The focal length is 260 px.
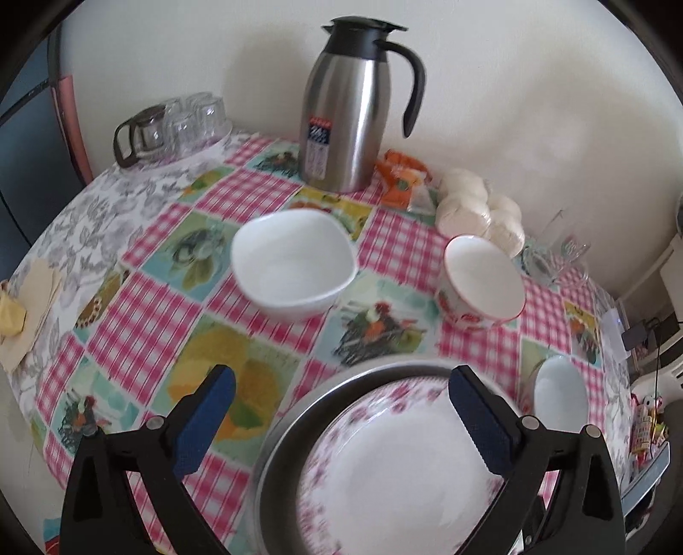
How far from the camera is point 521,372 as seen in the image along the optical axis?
0.871 feet

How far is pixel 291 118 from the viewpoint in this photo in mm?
462

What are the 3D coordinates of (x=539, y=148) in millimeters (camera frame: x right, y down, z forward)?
(378, -275, 330)

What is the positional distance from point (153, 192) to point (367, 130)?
1.223 feet

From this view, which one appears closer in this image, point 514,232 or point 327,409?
point 327,409

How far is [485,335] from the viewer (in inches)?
11.34

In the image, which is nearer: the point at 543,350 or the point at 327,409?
the point at 327,409

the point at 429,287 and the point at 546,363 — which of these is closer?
the point at 546,363

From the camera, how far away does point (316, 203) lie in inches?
14.68

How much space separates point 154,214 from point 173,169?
0.441ft

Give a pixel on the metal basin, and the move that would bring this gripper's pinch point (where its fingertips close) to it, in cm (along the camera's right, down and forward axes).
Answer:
(282, 431), offset (-3.7, 5.5, 2.0)

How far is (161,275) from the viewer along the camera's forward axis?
0.882 feet

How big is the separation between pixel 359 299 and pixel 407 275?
0.247ft

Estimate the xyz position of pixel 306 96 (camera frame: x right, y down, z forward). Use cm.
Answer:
(-4.7, -27.8, 29.1)

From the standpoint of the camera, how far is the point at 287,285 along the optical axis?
285 millimetres

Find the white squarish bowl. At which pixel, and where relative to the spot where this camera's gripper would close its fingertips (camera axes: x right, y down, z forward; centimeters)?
(295, 265), offset (-5.2, -6.8, 17.0)

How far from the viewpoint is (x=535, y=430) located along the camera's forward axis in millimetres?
58

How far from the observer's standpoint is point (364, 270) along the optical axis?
1.029ft

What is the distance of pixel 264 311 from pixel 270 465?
131 mm
